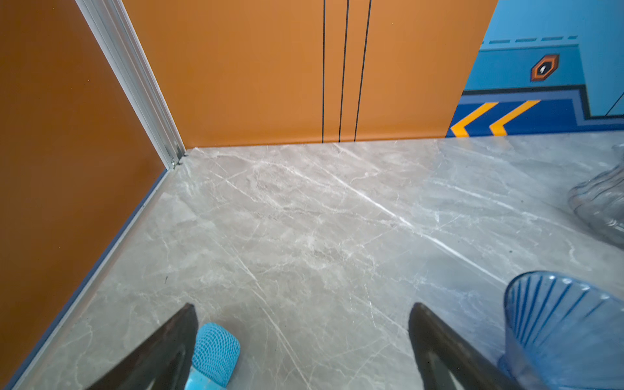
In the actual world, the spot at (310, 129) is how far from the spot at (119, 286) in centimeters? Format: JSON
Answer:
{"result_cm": 39.9}
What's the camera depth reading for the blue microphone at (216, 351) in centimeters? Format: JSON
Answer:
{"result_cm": 17.2}
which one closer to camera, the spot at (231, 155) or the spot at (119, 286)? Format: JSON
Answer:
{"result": "spot at (119, 286)"}
